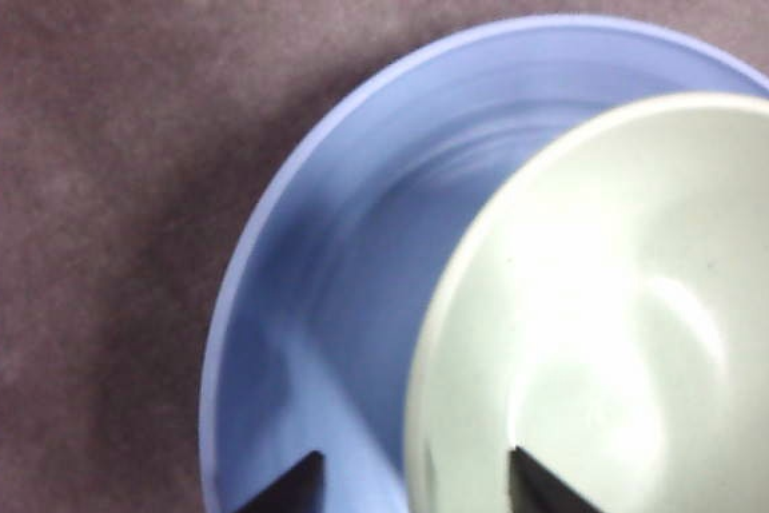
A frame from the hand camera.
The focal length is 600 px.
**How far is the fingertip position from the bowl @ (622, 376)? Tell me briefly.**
Around 73 millimeters, I'd say.

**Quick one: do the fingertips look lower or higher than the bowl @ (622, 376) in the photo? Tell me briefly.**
The fingertips are lower in the photo.

